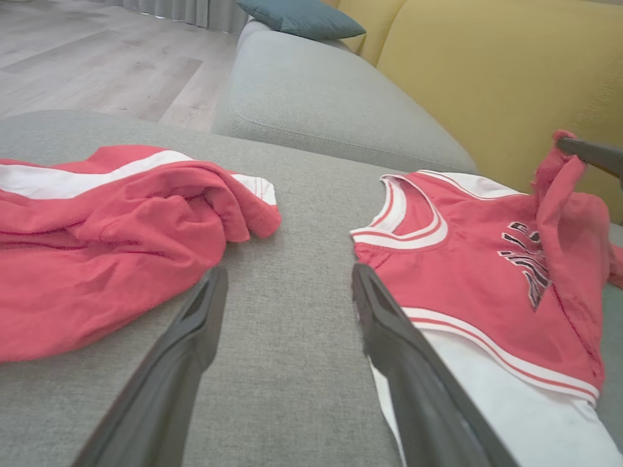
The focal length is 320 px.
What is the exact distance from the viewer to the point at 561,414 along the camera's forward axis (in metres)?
0.18

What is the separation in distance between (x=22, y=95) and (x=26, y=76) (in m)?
0.22

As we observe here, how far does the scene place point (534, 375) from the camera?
0.655 feet

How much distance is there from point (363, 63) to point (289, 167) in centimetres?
112.7

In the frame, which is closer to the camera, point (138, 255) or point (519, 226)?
point (138, 255)

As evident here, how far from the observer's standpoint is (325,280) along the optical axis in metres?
0.22

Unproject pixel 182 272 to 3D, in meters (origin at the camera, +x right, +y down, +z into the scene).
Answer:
(-0.069, 0.021, 0.166)

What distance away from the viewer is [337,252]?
0.814 feet

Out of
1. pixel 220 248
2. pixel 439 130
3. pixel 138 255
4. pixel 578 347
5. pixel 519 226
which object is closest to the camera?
pixel 138 255

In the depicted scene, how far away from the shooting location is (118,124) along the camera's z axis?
1.149ft

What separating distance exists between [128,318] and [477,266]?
25.2cm

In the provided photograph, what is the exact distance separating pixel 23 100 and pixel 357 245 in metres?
1.44

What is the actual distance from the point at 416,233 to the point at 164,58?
221.1 cm

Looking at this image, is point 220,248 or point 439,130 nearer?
point 220,248

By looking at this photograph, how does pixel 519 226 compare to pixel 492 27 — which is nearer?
pixel 519 226

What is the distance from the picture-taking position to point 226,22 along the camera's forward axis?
312.9 cm

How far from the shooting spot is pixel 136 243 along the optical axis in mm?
163

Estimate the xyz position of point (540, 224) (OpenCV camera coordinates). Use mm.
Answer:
(195, -8, 280)

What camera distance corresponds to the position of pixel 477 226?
326mm

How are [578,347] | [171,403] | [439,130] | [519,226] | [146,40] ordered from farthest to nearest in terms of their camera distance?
[146,40], [439,130], [519,226], [578,347], [171,403]

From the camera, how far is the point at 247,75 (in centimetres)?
73.3

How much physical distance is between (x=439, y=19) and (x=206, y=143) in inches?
41.31

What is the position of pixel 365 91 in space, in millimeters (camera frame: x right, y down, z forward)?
(131, -351, 807)
